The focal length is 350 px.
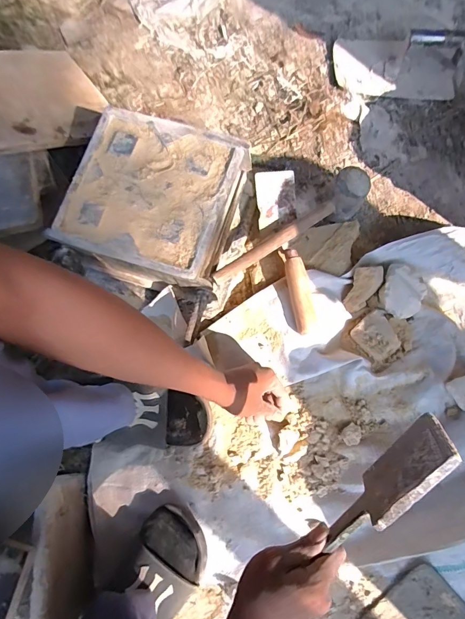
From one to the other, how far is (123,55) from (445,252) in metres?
0.76

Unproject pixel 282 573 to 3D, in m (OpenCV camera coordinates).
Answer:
(0.047, 0.251, 0.305)

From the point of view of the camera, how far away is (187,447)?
546mm

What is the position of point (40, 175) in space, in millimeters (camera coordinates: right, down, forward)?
(-332, -226, 670)

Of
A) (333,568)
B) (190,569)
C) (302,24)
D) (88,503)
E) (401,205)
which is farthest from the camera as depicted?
(302,24)

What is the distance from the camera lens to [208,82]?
0.78 m

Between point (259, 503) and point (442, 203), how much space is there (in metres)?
0.61

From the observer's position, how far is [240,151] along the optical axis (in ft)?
1.81

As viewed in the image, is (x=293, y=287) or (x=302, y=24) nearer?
(x=293, y=287)

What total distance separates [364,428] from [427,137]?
21.70 inches

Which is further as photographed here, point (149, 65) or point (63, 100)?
point (149, 65)

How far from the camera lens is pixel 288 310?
1.845ft

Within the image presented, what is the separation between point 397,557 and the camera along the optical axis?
44.0 cm

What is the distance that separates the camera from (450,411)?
1.729 ft

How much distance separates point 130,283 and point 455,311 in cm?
55.3

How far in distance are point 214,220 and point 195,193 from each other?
54 mm

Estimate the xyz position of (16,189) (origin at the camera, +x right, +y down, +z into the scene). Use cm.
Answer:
(-36.2, -19.7, 64.8)

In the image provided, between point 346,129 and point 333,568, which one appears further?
point 346,129

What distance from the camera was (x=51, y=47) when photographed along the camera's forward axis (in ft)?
2.71

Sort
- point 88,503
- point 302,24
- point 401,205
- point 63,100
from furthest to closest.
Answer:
point 302,24, point 63,100, point 401,205, point 88,503

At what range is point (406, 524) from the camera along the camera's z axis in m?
0.46

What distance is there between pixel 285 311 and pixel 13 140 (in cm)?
53.2

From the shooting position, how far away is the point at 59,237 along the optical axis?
1.758 ft
